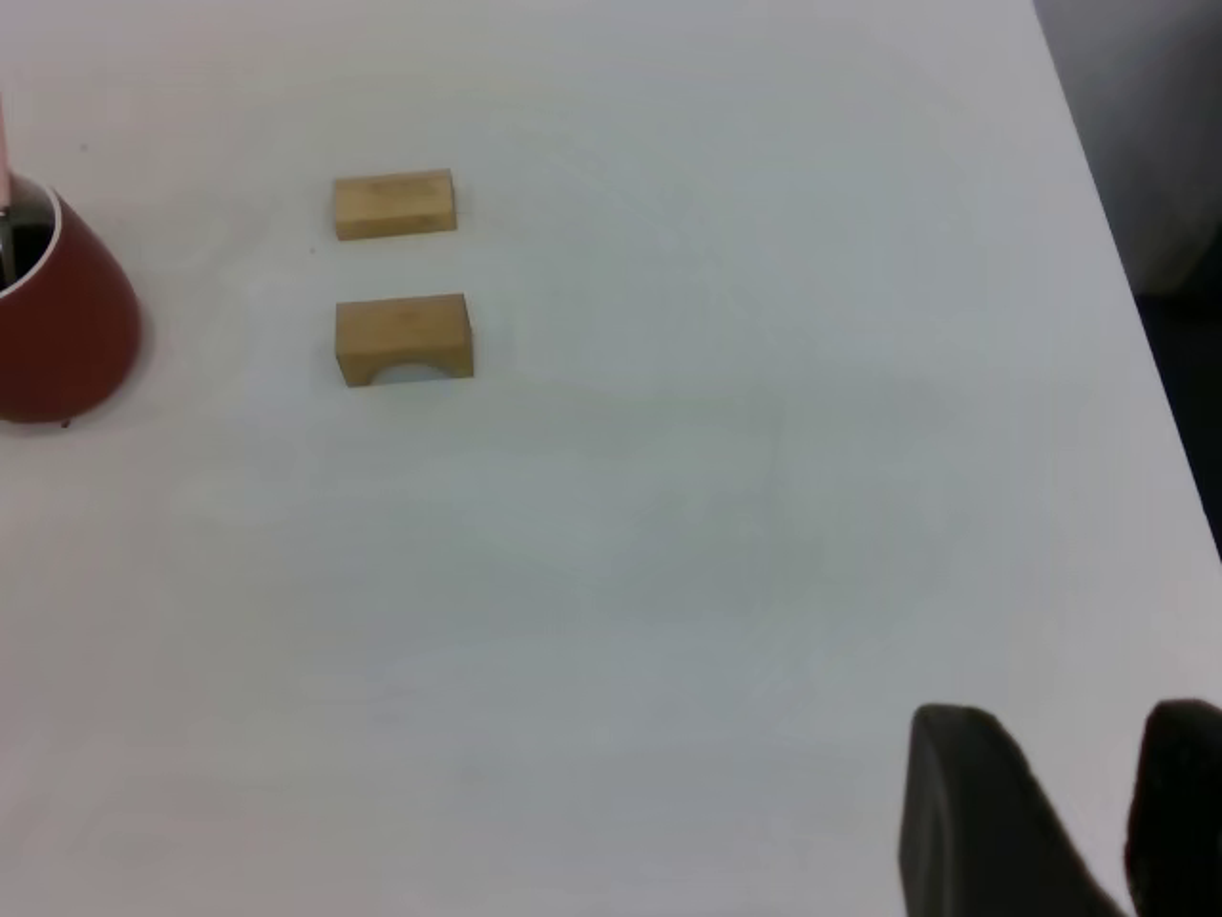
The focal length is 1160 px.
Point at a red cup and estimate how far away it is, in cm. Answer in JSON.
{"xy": [69, 316], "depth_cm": 53.8}
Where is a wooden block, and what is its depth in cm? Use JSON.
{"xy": [413, 201], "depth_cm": 63.4}
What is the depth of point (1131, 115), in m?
1.087
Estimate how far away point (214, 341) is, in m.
0.603
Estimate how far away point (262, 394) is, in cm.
58.8
